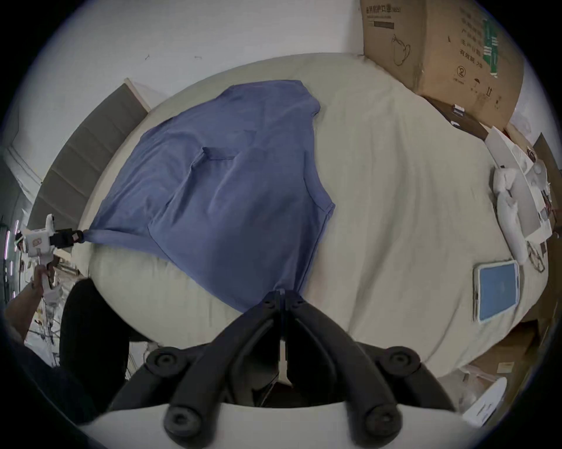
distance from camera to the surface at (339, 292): 14 centimeters
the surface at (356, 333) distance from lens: 12 centimeters
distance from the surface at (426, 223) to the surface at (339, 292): 13 centimeters
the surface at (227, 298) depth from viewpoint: 16 centimeters
